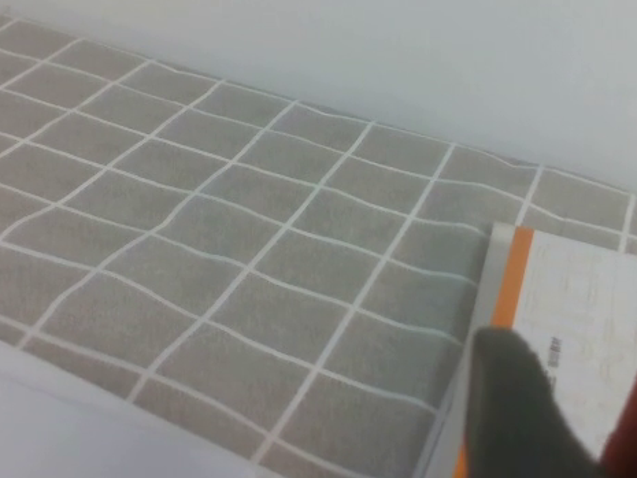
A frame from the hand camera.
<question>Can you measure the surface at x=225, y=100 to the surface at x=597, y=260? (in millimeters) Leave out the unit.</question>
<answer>230</answer>
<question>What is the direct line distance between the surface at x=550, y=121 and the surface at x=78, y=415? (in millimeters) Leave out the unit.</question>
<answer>303</answer>
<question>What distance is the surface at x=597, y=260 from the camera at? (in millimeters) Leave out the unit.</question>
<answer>351</answer>
